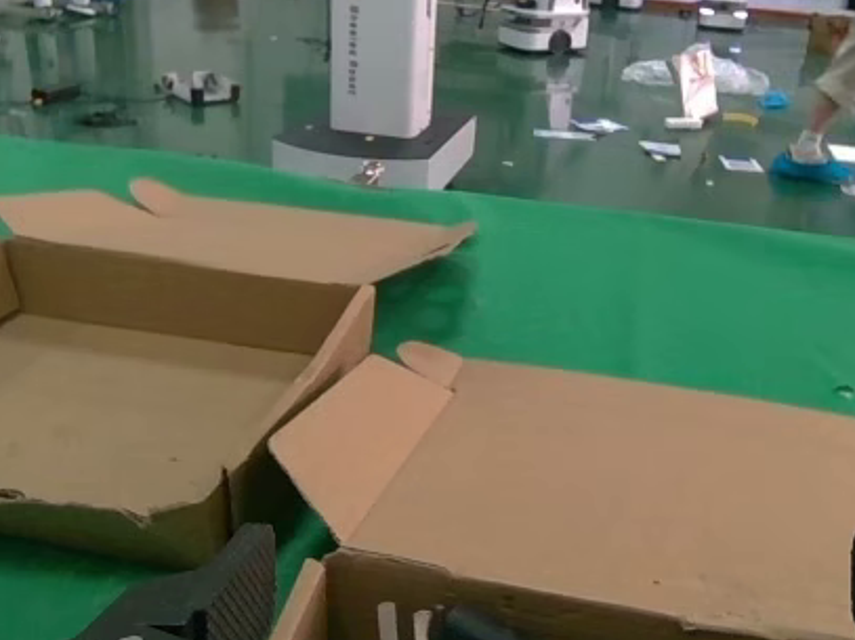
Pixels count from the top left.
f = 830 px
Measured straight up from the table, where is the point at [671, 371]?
It's 0.0 inches up.

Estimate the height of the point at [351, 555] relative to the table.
Its height is 2.1 inches.

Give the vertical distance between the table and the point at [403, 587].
It's 1.8 inches up.

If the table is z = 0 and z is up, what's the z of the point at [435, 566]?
Its height is 2.0 inches.

